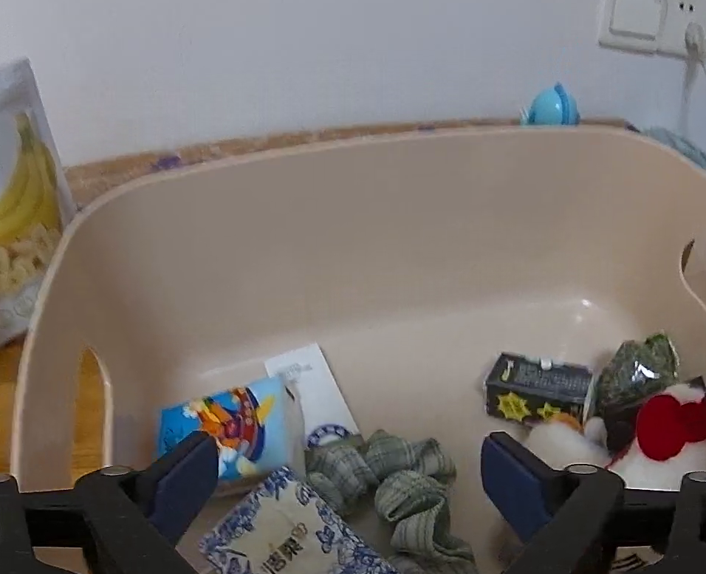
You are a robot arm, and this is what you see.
1. What is the distance between the camera and the dark carton at (537, 388)?
About 242 millimetres.
2. How far is the glossy blue-and-white tissue packet at (297, 547) to the surface at (406, 59)?
About 441 millimetres.
3. quick q: the bin at (427, 210) under 600 millimetres from the cam? (yes/no)
Yes.
4. Give me the depth of the glossy blue-and-white tissue packet at (297, 547).
About 167 millimetres.
5. Guess how far the surface at (47, 87) is from the lens.
About 421 millimetres.
6. Give me the range from the camera to the surface at (84, 445).
About 252 millimetres.
